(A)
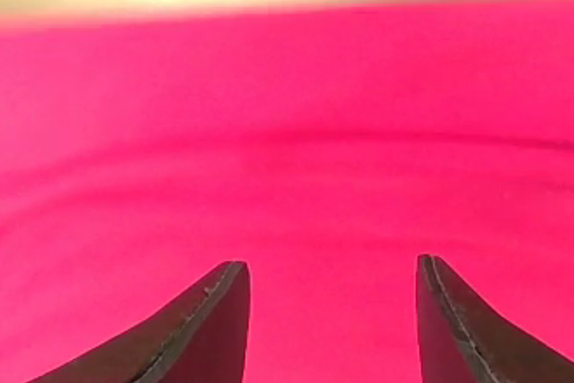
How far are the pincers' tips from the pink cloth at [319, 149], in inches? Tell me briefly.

Something like 3.9 in.

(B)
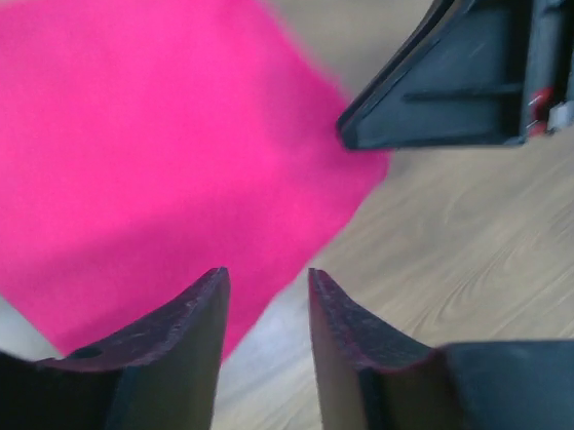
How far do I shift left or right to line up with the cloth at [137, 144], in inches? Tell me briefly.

2.9 in to the left, roughly.

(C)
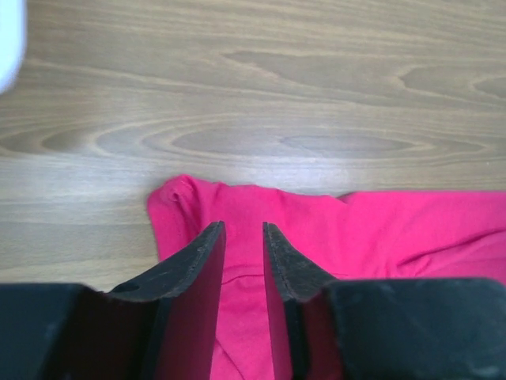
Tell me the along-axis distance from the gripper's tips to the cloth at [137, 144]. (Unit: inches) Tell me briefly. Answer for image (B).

Around 3.7 in forward.

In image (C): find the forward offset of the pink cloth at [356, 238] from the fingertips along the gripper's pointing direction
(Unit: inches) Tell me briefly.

About 2.9 in along the axis.

